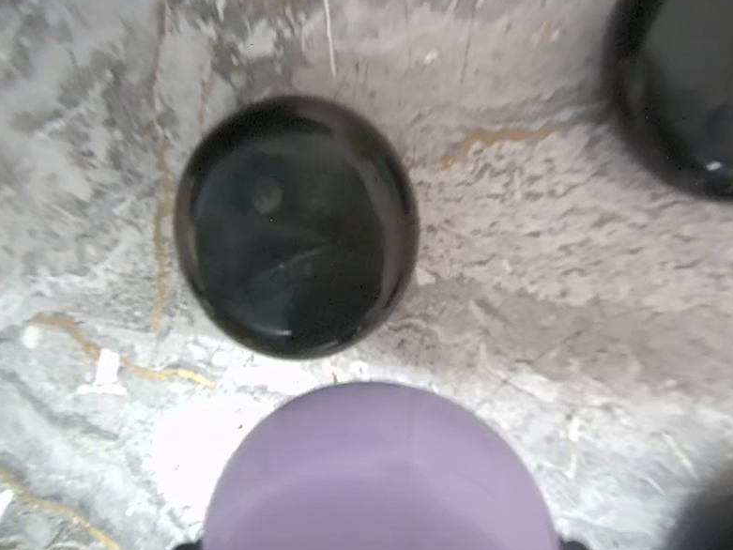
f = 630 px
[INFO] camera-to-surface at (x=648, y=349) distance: 13.5 cm.
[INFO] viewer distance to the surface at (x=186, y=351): 15.1 cm.
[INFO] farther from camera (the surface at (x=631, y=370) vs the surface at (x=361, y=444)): The surface at (x=631, y=370).
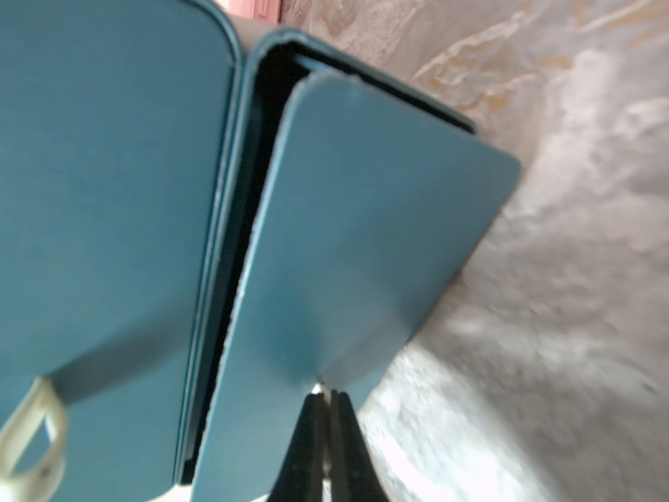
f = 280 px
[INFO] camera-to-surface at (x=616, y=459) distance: 6.6 cm.
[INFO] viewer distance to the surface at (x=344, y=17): 16.3 cm.
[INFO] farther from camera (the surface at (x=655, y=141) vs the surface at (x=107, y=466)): The surface at (x=107, y=466).
